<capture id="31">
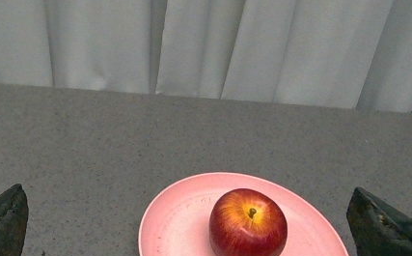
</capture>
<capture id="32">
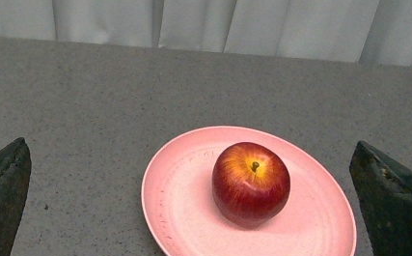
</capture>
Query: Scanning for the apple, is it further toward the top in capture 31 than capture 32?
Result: no
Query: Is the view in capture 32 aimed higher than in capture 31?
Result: no
